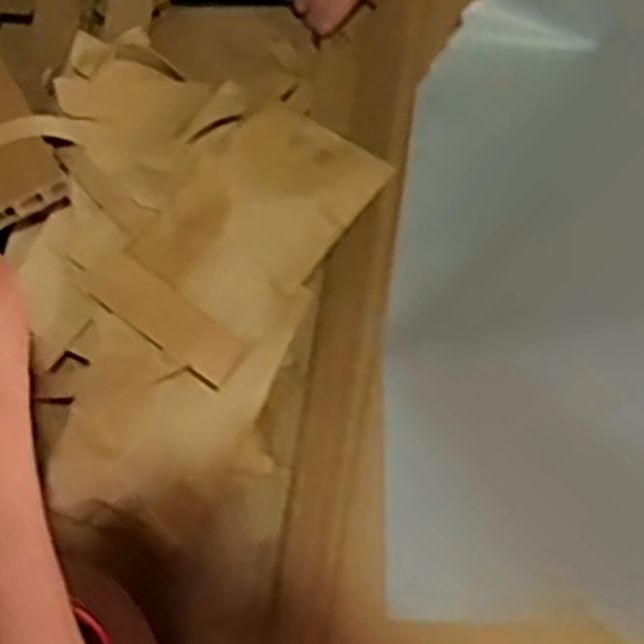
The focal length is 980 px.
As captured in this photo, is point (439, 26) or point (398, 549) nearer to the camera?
point (398, 549)

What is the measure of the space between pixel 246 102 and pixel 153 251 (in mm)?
118

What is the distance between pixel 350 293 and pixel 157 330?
4.65 inches

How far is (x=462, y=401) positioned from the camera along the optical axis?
1.717ft

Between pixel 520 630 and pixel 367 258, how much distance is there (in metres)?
0.227

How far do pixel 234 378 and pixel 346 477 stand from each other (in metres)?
0.083

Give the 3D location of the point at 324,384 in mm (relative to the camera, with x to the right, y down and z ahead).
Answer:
(1, 36, 570)

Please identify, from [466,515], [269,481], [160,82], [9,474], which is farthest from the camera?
[160,82]

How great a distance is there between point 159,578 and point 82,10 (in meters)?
0.385

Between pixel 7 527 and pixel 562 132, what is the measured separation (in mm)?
377

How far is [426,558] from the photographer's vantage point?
50.5 centimetres

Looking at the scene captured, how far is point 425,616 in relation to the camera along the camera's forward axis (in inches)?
19.54

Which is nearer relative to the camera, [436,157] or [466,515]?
[466,515]

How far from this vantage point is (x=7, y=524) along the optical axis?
14.49 inches

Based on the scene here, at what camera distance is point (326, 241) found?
575 millimetres

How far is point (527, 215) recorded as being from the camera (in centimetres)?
55.8

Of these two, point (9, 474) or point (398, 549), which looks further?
point (398, 549)

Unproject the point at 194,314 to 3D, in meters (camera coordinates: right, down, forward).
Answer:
(-0.071, -0.004, 0.545)

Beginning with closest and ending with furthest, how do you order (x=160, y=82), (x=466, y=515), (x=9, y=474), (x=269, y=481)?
1. (x=9, y=474)
2. (x=466, y=515)
3. (x=269, y=481)
4. (x=160, y=82)

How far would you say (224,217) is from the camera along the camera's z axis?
564mm

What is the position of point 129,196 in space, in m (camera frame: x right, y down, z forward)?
(-0.115, -0.075, 0.578)

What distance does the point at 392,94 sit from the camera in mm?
622

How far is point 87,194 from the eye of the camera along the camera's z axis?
58.2 centimetres
